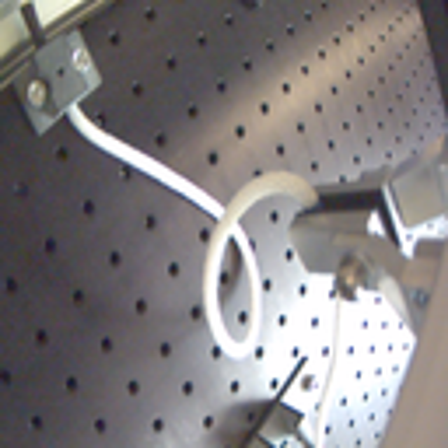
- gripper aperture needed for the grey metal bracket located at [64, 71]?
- 2.4cm
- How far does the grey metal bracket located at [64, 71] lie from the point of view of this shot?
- 15.5cm
